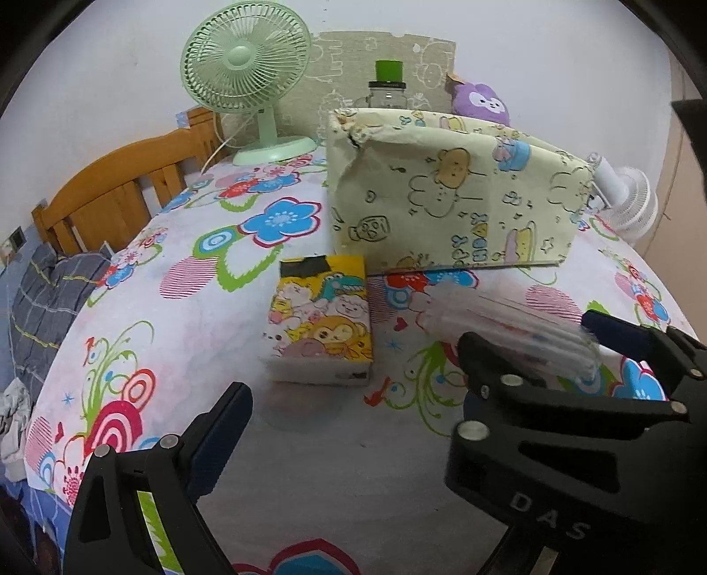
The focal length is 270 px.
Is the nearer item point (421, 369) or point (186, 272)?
point (421, 369)

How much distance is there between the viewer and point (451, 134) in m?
0.112

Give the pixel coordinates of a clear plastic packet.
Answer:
[507,327]

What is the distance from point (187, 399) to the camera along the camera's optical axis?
121 mm

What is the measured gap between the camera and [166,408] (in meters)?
0.116

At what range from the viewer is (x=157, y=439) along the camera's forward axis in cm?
10.2

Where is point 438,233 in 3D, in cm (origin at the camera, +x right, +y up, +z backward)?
(5.1, 4.7, -15.9)

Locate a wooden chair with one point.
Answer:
[115, 199]

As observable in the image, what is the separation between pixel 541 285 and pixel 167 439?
243 millimetres

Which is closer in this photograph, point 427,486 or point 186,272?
point 427,486

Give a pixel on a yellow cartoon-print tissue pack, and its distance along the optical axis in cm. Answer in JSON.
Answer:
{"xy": [322, 327], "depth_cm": 12.3}

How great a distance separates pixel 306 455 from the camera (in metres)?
0.105

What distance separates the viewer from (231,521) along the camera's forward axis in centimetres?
8.0

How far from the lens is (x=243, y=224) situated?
251 millimetres

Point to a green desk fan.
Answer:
[248,71]

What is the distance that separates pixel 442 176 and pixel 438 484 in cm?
15.0

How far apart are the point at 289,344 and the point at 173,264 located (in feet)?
0.583

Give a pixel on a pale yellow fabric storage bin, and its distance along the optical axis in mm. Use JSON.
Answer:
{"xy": [450, 194], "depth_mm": 139}

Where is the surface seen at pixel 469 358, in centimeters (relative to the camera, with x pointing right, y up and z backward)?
(4.6, -2.0, -10.2)

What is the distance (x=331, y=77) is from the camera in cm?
44.5

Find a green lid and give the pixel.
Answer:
[389,71]

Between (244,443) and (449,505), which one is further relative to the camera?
(244,443)

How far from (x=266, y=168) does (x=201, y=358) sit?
36.9 centimetres
